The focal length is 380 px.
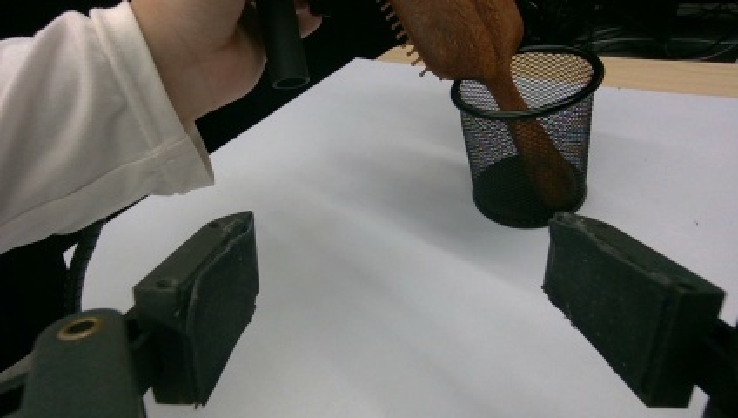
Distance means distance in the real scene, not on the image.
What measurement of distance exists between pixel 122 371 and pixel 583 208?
0.291 metres

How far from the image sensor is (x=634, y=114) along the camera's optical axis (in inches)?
12.91

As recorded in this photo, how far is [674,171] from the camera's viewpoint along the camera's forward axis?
10.63 inches

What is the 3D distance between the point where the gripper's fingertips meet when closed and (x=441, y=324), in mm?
149

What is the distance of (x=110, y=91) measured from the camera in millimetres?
189

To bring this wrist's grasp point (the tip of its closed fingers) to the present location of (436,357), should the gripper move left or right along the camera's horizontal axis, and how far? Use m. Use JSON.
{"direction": "right", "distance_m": 0.031}

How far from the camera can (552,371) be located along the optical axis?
200mm

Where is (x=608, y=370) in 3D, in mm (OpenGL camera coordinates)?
(123, -83, -192)

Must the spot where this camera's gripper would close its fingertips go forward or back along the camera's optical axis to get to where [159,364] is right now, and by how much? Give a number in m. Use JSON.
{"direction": "back", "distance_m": 0.047}

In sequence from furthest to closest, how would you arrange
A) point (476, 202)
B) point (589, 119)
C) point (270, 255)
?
point (270, 255)
point (476, 202)
point (589, 119)

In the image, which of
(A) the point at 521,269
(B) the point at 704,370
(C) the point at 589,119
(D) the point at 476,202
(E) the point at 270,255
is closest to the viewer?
(B) the point at 704,370

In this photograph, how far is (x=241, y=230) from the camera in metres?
0.085

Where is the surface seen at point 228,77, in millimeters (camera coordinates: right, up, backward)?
(-85, 80, -230)

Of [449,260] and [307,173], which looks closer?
[449,260]

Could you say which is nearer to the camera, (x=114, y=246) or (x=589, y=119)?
(x=589, y=119)

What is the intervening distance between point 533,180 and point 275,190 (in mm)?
269

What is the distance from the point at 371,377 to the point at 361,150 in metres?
0.255

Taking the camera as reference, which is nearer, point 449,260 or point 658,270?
point 658,270

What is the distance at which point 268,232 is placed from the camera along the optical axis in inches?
14.33

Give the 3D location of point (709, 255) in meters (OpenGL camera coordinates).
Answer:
(0.199, -0.027, -0.219)

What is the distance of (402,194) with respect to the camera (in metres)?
0.344

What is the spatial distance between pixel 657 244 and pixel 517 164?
9.9cm

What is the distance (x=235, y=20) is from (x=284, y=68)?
1.66 inches

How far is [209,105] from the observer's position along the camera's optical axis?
0.761ft

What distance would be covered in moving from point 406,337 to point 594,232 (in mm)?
180

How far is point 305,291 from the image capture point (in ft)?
0.969

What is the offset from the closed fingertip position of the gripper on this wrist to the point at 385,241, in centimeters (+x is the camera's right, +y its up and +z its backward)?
(0.5, -2.0, -19.6)
